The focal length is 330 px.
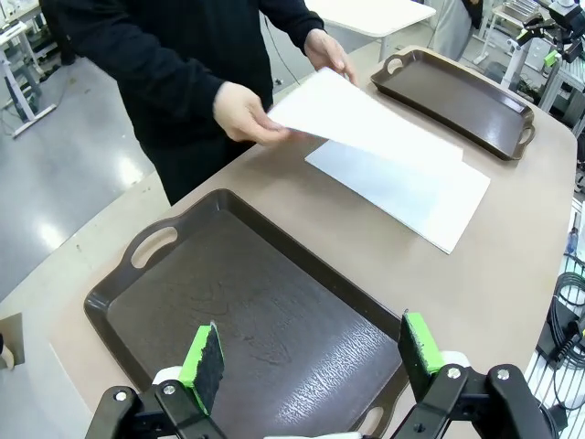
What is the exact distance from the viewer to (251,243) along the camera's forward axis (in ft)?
1.571

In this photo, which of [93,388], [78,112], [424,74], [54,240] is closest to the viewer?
[93,388]

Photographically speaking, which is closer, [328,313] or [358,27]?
[328,313]

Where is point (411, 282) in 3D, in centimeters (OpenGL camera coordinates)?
(16.5, -6.8, -45.2)

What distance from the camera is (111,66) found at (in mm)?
397

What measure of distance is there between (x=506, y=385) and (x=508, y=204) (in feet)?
1.915

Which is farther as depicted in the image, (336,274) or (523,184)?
(523,184)

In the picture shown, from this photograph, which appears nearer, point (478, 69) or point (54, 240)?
point (54, 240)

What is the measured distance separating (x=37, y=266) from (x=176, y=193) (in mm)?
1389

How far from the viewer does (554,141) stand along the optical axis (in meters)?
0.668

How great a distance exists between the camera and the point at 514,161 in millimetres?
607

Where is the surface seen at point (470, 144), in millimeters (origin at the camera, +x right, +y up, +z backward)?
(373, 195, -626)

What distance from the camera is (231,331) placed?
1.335 feet

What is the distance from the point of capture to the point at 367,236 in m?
0.492

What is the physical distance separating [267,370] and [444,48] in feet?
9.830

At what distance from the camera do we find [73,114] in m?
2.145

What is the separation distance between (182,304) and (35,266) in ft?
5.520

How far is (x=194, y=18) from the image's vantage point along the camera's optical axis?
457mm

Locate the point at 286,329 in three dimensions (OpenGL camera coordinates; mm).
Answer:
(-14, -122, -411)

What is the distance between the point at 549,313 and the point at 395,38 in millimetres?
3312

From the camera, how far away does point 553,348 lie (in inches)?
20.10

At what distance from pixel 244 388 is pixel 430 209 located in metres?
0.400

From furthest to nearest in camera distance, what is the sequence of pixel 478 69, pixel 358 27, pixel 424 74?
pixel 478 69, pixel 358 27, pixel 424 74
